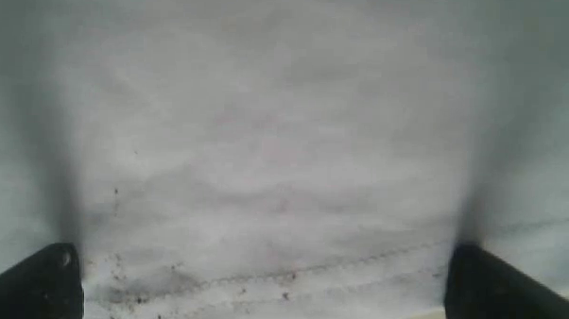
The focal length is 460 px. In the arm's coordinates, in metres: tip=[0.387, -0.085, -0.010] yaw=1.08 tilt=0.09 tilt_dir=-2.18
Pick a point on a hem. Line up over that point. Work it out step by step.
Hem: at (249, 292)
Going straight down, the gripper lands at: (264, 265)
Offset right in the image: about -0.003 m
Offset up in the image: about -0.009 m
Image right, in the arm's axes = (cos(yaw), sin(yaw)) = (cos(1.08), sin(1.08)) = (0.471, 0.882)
Image up, in the arm's axes = (-sin(yaw), cos(yaw)) = (-0.882, 0.471)
Move = offset right * image right + offset up * image up = -0.003 * (0.471, 0.882) + (-0.009) * (-0.882, 0.471) = (0.007, -0.007) m
Target = tip + move = (0.387, -0.085) + (0.007, -0.007) = (0.394, -0.092) m
Length of the move = sqrt(0.007^2 + (-0.007)^2) = 0.010 m
Lined up to begin with (within 0.02 m)? 0.010 < 0.02, so yes
